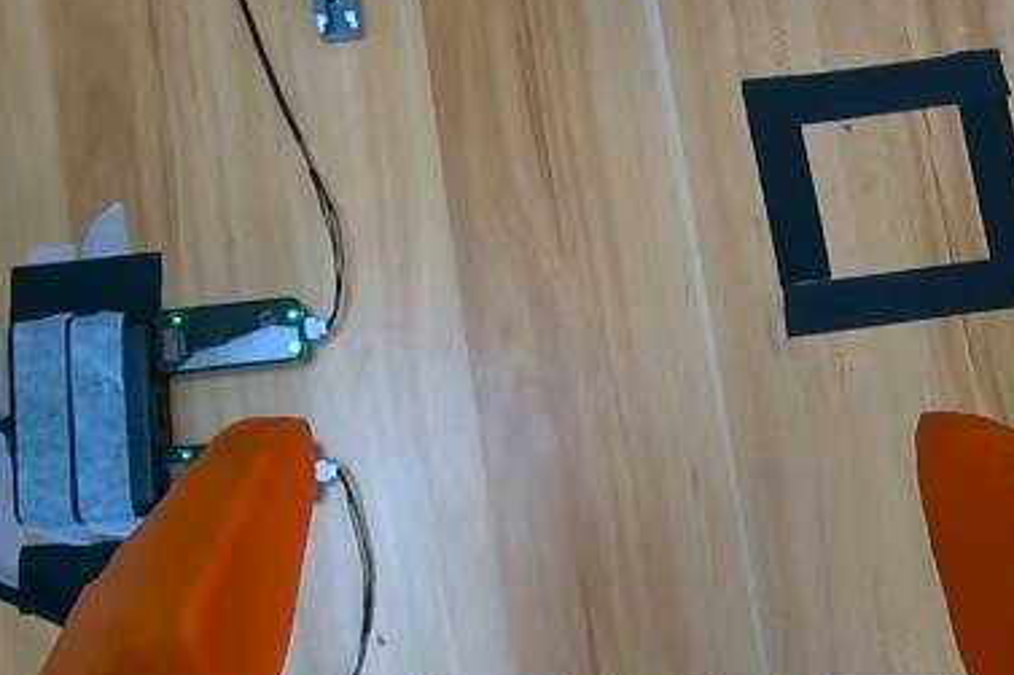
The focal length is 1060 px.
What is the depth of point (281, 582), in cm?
12.7
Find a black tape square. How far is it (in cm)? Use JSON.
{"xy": [966, 82], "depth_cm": 41.0}
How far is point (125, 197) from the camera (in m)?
0.40
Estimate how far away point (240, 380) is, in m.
0.39
